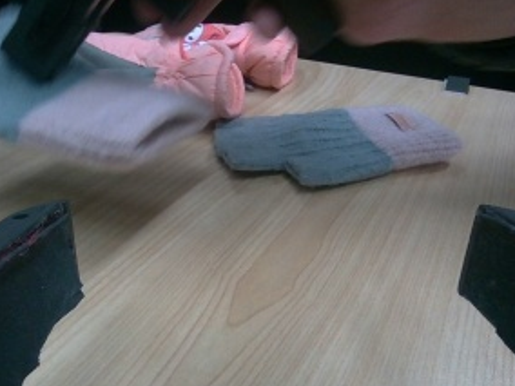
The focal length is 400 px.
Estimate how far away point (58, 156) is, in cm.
27.9
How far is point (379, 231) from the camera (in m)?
0.208
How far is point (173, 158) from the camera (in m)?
0.275
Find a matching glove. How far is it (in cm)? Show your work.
Position in the image: (338, 147)
Edges: (221, 158), (455, 135)
Size in the image = sqrt((455 - 221)^2 + (158 - 135)^2) = 235 px
Physical size ≈ 16.7 cm
Distance = focal length * physical size / size in the image = 400 * 16.7 / 235 = 28.4 cm
